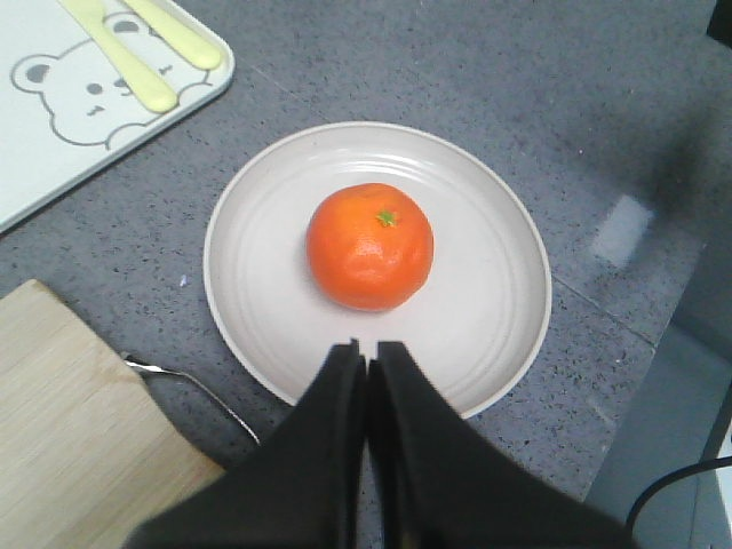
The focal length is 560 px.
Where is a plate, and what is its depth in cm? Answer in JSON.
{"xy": [264, 310], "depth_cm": 31.9}
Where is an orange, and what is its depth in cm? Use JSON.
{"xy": [368, 246], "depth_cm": 29.0}
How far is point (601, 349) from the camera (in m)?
0.34
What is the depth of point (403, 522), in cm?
7.5
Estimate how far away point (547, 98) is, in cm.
44.7
